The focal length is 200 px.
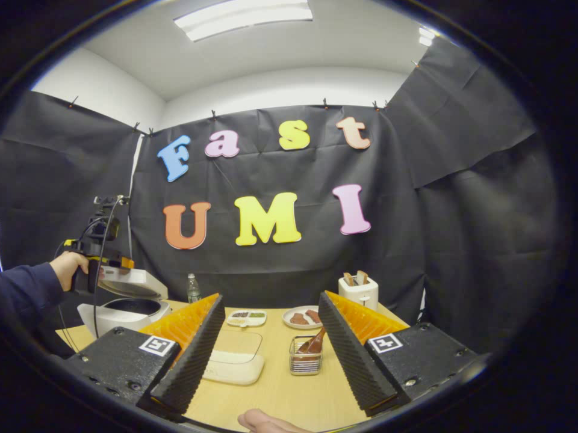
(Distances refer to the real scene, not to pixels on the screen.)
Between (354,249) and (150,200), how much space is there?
1326 mm

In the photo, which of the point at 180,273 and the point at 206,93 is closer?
the point at 180,273

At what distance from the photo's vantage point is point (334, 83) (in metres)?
1.564

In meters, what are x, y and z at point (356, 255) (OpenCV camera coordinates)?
(0.374, 0.237, 0.987)

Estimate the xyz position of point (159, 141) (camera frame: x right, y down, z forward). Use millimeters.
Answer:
(-993, -680, 1141)

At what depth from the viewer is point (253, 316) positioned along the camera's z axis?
71.7 cm

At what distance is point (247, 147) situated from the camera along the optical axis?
118.1 centimetres

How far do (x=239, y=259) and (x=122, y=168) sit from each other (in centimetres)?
119.6

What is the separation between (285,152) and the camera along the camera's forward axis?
116.2 cm

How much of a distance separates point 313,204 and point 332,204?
0.106 m

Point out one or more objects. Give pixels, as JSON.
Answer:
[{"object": "wire chopstick holder", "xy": [306, 360]}, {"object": "worktop", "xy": [273, 391]}, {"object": "rice cooker", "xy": [122, 312]}]

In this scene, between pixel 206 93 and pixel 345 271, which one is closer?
pixel 345 271

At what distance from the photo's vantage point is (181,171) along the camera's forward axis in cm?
110.9

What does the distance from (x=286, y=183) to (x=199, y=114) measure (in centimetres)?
140.6

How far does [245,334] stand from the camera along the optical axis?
1.812ft

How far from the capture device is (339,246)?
39.35 inches

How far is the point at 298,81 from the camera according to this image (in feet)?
5.286

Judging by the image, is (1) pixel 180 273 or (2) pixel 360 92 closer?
(1) pixel 180 273
